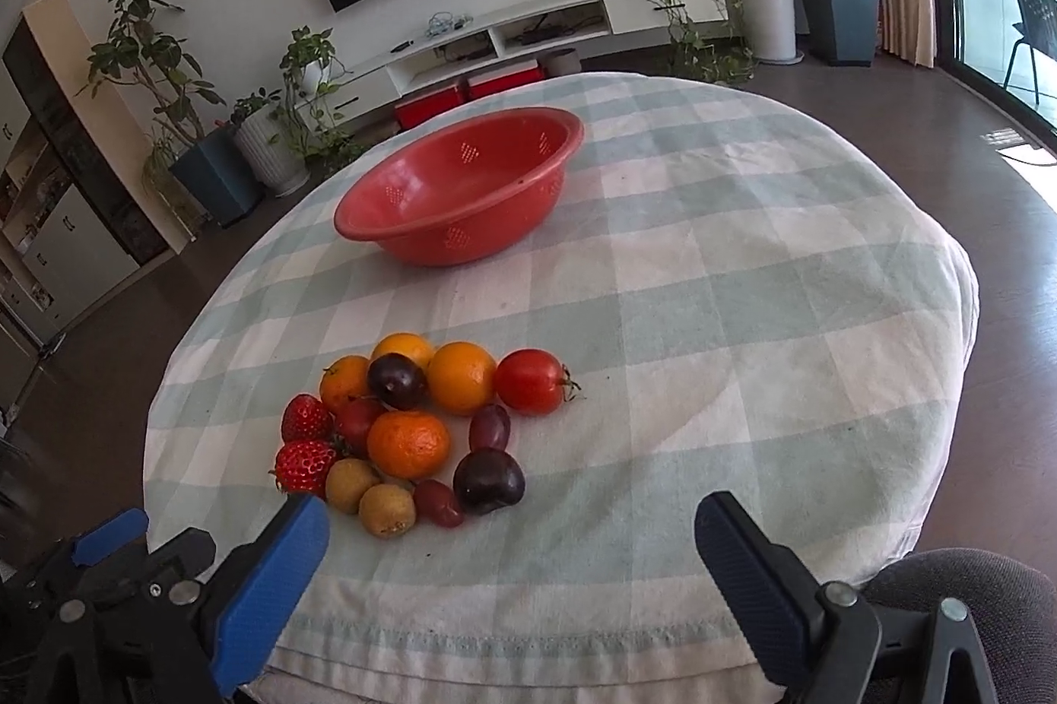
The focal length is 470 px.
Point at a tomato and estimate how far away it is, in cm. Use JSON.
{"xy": [530, 381], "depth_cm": 21.2}
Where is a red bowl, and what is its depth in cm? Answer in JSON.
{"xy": [479, 206], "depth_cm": 25.2}
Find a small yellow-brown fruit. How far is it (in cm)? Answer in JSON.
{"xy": [386, 508], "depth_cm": 19.6}
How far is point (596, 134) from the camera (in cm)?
40.3
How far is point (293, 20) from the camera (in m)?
1.705
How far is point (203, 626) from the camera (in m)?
0.058
